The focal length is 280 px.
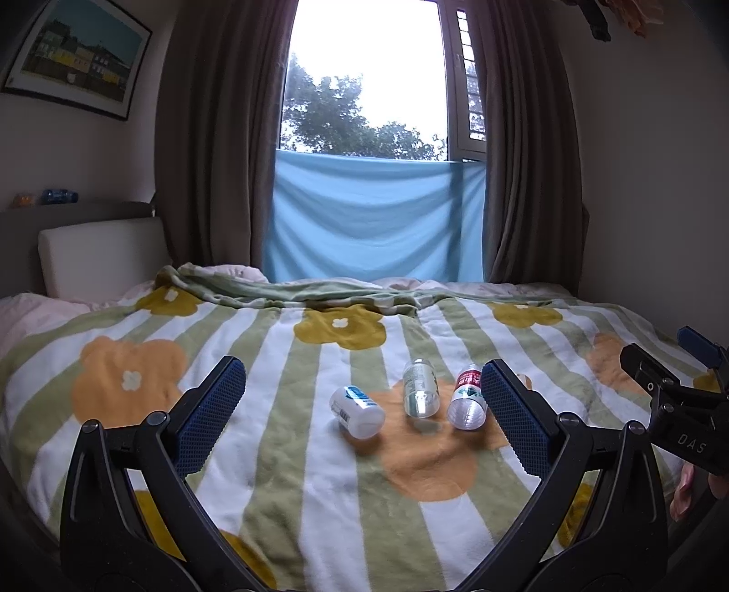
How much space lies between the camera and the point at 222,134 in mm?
1092

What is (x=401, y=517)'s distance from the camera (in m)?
0.241

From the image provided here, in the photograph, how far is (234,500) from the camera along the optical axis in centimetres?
23.9

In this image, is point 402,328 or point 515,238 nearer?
point 402,328

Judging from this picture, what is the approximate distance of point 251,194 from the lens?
1.196m

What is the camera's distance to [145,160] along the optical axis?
3.745 feet

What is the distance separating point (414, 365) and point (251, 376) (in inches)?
12.62

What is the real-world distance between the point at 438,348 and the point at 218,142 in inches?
50.93

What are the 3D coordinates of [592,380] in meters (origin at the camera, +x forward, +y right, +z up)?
(0.457, 0.521, -0.222)

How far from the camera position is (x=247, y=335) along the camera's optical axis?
64.7cm

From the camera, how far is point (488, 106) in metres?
1.132

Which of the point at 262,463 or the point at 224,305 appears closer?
the point at 262,463

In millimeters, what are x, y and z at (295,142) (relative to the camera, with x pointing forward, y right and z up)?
(1349, -377, 760)

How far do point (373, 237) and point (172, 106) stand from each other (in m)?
1.387

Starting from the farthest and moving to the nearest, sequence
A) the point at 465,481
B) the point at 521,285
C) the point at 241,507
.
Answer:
the point at 521,285
the point at 465,481
the point at 241,507

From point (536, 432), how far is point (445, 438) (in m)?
0.373

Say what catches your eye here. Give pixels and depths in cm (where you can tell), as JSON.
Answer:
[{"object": "red-labelled cup", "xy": [467, 403], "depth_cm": 39.2}, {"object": "green-labelled cup", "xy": [420, 394], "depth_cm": 43.6}, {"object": "padded headboard", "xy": [20, 253]}, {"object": "blue cloth", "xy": [373, 228], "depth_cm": 132.9}]

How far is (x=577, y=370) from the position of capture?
0.513 metres
